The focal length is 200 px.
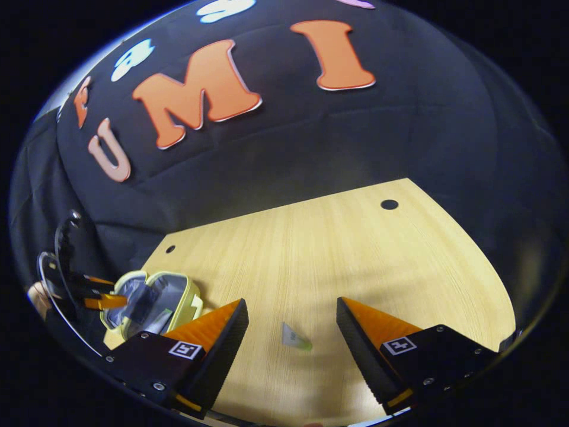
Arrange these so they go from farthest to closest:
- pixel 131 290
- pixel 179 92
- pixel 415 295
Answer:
pixel 131 290 > pixel 179 92 > pixel 415 295

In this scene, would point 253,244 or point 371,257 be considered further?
point 253,244

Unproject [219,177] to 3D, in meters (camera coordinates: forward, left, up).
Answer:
(0.588, 0.212, 0.134)

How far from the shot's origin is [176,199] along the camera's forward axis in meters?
0.652

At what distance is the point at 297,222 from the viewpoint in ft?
1.883

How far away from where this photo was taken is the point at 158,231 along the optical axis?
78.3cm

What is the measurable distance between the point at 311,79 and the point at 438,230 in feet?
1.732

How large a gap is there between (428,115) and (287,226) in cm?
62.2

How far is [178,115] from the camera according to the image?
0.412 meters

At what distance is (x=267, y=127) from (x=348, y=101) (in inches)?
9.38

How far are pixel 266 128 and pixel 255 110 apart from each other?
2.61 inches

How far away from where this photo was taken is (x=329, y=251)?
428 millimetres

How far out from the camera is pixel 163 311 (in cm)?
38.9

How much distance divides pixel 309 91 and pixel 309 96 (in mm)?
18

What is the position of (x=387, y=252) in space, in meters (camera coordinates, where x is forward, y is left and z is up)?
(0.363, -0.224, -0.094)

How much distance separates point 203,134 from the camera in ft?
1.546

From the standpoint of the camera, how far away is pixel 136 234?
2.430 feet

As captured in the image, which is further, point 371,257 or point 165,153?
point 165,153

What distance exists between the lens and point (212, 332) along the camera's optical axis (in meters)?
0.091

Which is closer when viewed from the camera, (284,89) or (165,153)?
(284,89)

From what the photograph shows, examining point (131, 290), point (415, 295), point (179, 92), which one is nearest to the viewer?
point (415, 295)

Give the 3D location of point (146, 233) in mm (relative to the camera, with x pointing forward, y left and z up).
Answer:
(773, 695, -111)

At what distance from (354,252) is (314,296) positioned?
0.143 m
